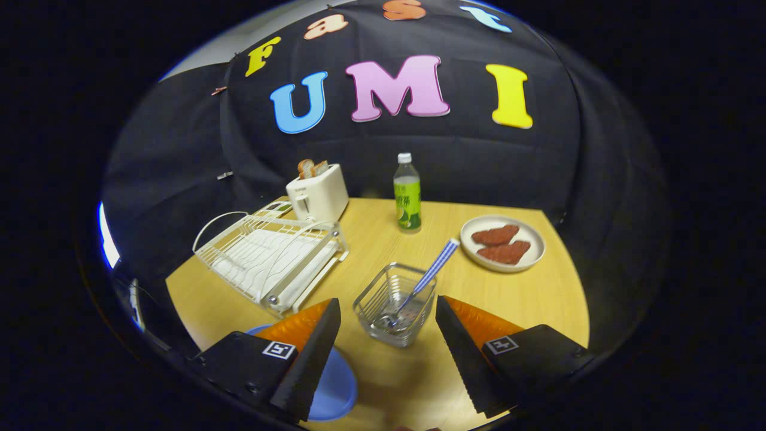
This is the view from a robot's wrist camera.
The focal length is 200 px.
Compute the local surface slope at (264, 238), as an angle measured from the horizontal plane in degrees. 4°
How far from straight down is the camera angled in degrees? 61°
